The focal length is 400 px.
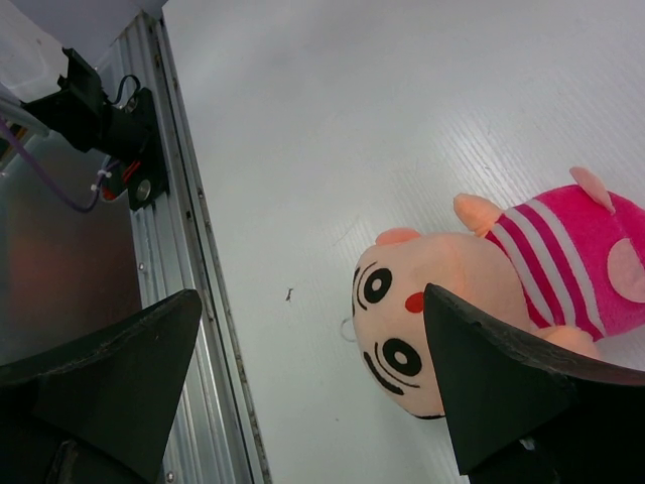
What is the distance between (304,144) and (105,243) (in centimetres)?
34.4

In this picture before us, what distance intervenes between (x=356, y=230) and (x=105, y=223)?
1.354 feet

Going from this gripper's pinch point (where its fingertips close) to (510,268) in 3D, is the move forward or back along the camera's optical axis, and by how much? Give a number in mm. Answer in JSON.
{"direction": "forward", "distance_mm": 61}

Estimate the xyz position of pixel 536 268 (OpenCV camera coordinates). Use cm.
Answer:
(11.0, 1.2, 20.5)

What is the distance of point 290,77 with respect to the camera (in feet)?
1.450

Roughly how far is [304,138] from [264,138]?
0.188 feet

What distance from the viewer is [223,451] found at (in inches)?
14.30

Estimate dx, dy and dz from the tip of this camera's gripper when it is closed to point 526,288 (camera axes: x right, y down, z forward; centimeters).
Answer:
(11.0, 0.4, 5.7)

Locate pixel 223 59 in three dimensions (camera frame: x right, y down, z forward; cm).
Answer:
(-13.3, -24.3, 52.0)

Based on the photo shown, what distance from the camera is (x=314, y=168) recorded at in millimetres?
390

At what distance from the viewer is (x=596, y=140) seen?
0.264 meters

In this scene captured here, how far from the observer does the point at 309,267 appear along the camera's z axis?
1.195ft

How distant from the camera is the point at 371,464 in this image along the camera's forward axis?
29.1cm

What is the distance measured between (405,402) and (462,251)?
0.297ft

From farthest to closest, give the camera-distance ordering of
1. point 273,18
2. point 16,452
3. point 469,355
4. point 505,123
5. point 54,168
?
point 54,168, point 273,18, point 505,123, point 469,355, point 16,452

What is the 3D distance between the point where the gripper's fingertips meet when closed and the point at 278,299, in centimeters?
23.1

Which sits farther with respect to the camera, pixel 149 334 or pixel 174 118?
pixel 174 118

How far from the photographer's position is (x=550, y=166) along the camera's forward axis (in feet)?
0.905

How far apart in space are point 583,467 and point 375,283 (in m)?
0.170

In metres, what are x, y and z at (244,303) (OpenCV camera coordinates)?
(-0.080, 0.058, 0.396)

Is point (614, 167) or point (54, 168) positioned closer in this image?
point (614, 167)

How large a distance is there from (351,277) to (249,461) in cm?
18.7

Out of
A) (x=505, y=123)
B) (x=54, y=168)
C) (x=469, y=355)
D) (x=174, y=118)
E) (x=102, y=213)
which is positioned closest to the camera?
(x=469, y=355)

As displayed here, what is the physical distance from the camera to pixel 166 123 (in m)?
0.551

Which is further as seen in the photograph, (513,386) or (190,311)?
(190,311)

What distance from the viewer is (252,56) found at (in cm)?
48.8

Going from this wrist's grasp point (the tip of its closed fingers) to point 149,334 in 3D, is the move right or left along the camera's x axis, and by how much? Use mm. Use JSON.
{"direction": "left", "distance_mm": 41}
